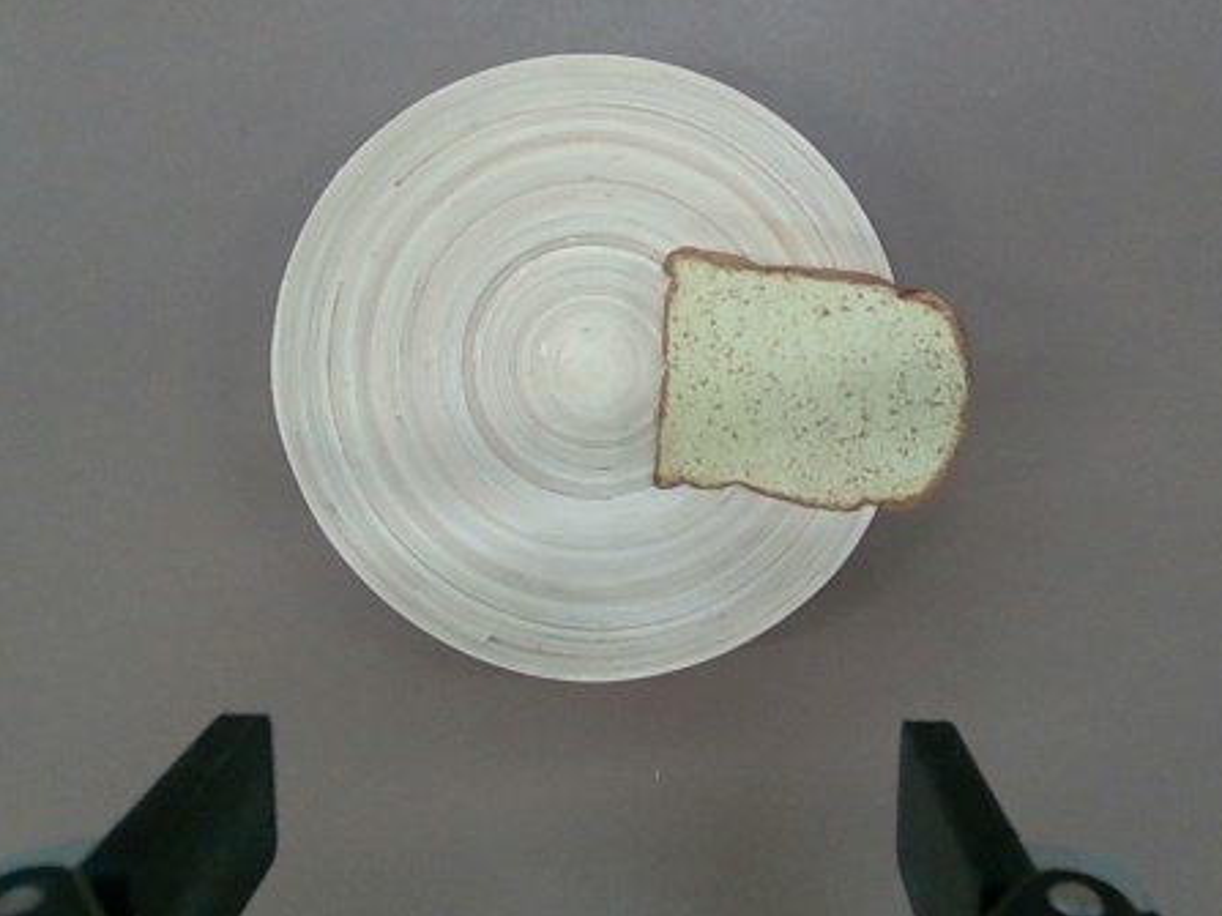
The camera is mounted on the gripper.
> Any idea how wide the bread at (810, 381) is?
Roughly 13.9 centimeters
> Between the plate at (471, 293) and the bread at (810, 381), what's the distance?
Roughly 16.9 centimeters
